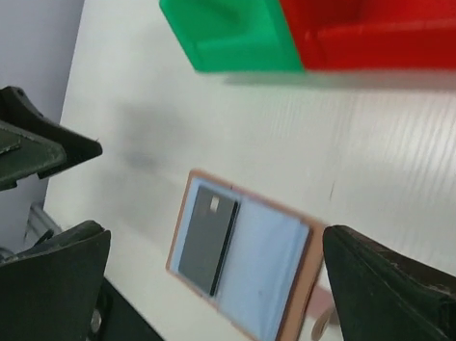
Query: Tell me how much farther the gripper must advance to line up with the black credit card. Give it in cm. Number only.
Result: 10.8
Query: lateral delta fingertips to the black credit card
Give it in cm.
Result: left 0.4
